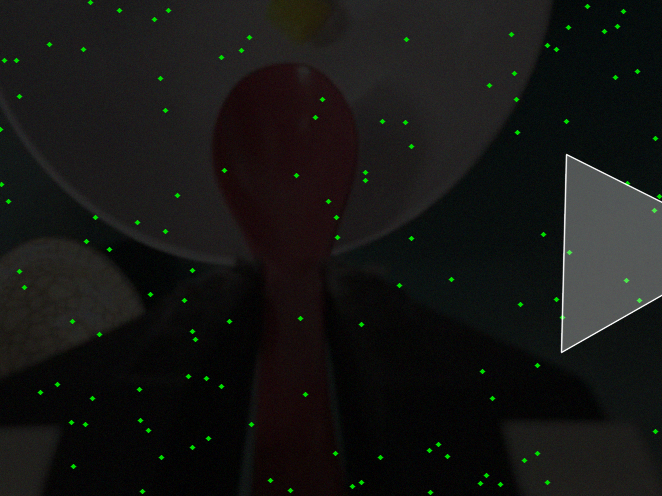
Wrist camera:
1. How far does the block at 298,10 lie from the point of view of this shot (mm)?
242 millimeters
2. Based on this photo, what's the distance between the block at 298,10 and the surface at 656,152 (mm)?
122 millimeters
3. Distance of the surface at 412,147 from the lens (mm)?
228 millimeters
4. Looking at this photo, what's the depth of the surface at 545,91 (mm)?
262 millimeters
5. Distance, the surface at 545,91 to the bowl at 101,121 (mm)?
140 millimeters
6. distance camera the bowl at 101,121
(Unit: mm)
238 millimeters
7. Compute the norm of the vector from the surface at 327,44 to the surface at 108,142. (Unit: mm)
75 millimeters
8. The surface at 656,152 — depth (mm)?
261 millimeters
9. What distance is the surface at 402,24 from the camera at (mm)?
246 millimeters
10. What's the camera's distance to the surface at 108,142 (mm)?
236 millimeters
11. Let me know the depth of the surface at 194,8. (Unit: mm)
258 millimeters
